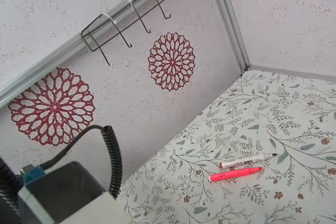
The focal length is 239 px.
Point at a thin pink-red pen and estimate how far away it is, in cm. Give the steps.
Position in the image: (236, 174)
Edges: (209, 179), (261, 168)
Apparent span = sqrt((261 - 209)^2 + (179 - 168)^2) = 53 px
Actual span: about 11.9 cm
Depth = focal length * actual span / apparent span = 239 * 11.9 / 53 = 53.7 cm
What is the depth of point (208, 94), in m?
0.89
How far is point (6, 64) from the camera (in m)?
0.57
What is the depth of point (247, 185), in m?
0.52
